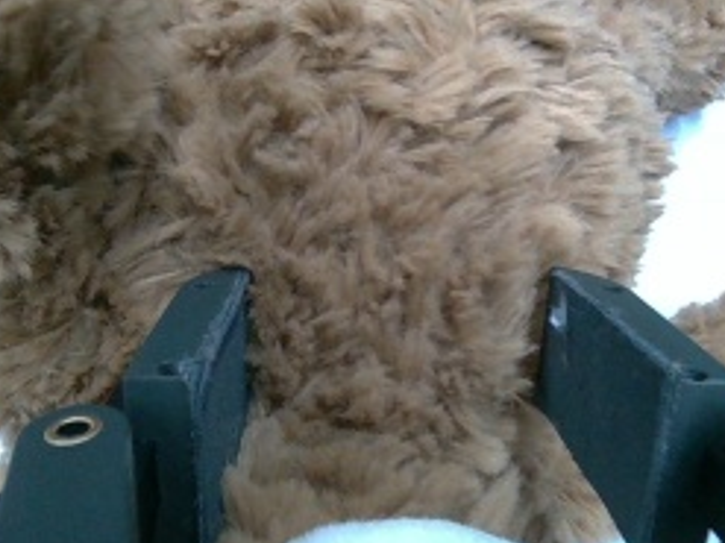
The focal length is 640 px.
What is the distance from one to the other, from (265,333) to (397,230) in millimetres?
25

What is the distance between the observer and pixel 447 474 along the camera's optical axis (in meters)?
0.097

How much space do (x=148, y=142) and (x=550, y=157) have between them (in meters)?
0.063

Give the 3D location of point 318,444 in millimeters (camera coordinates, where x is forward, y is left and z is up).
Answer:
(95, 7, -26)

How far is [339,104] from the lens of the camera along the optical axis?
96mm

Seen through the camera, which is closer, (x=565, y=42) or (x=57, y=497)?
(x=57, y=497)

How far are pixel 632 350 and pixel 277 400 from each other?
0.167 feet

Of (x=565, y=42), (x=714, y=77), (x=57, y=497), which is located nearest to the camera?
(x=57, y=497)

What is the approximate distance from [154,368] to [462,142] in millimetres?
58

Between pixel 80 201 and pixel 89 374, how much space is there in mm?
27

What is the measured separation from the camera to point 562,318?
0.318 feet

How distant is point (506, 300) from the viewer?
0.100 m

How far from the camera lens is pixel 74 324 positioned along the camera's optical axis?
95mm

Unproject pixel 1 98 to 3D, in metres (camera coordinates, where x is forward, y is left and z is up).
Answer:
(0.078, 0.045, 0.022)

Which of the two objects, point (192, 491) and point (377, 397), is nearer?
point (192, 491)

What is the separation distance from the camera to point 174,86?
0.094m

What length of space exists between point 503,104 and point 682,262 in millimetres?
126

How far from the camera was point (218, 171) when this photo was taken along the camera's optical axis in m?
0.095

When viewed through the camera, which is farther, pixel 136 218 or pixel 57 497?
pixel 136 218

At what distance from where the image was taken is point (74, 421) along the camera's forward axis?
65 mm

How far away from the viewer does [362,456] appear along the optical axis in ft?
0.311

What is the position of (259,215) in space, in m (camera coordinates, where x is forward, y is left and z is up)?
(0.097, 0.016, 0.009)

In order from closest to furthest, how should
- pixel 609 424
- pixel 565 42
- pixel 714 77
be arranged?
pixel 609 424 < pixel 565 42 < pixel 714 77
